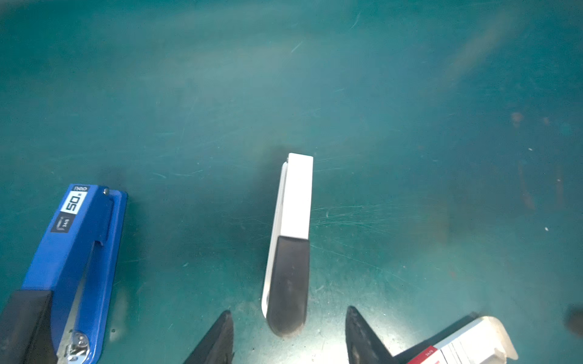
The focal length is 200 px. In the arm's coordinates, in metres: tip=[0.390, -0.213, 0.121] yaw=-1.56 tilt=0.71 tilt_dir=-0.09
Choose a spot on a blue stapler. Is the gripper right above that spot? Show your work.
Blue stapler: at (72, 261)
Where the gripper would land: (280, 290)
Error right in the image ≈ -0.156 m
Error up in the image ≈ 0.019 m
Image right, in the arm's axes = (cos(yaw), sin(yaw)) = (cos(-1.56), sin(-1.56)) = (0.011, -1.000)
Image up, in the arm's axes = (-sin(yaw), cos(yaw)) = (1.000, 0.011)
Move = error right × image right + error up × image up = -0.156 × (0.011, -1.000) + 0.019 × (1.000, 0.011) = (0.017, 0.156) m
New position = tip + move = (0.390, -0.213) + (0.017, 0.156) = (0.407, -0.057) m
Length of the move = √(0.017² + 0.156²) = 0.157 m
Lined up (within 0.02 m)? 0.157 ≥ 0.02, so no
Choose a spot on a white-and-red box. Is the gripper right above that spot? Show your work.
White-and-red box: at (467, 343)
Where the gripper would land: (280, 290)
Error right in the image ≈ 0.190 m
Error up in the image ≈ -0.063 m
Image right, in the arm's axes = (cos(yaw), sin(yaw)) = (cos(-1.56), sin(-1.56)) = (0.011, -1.000)
Image up, in the arm's axes = (-sin(yaw), cos(yaw)) = (1.000, 0.011)
Move = error right × image right + error up × image up = 0.190 × (0.011, -1.000) + (-0.063) × (1.000, 0.011) = (-0.061, -0.191) m
New position = tip + move = (0.390, -0.213) + (-0.061, -0.191) = (0.329, -0.404) m
Length of the move = √((-0.061)² + (-0.191)²) = 0.201 m
Lined up (within 0.02 m)? 0.201 ≥ 0.02, so no
